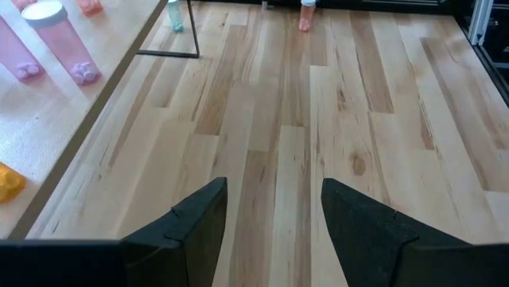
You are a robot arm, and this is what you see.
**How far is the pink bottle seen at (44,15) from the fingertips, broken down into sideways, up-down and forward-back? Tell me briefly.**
The pink bottle seen at (44,15) is 160 millimetres left, 80 millimetres up and 104 millimetres forward.

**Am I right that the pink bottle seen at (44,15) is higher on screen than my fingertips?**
Yes.

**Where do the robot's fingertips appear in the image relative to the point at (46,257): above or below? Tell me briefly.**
In the image, the robot's fingertips are above the point at (46,257).

